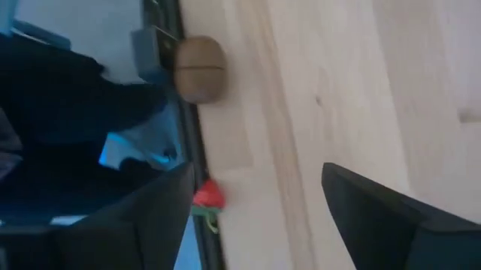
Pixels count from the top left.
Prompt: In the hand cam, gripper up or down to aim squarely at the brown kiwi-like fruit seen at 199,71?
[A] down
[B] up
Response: B

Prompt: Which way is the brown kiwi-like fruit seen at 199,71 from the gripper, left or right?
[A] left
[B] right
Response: A

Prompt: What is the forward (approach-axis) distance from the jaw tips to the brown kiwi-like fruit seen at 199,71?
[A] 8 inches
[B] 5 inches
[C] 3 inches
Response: B

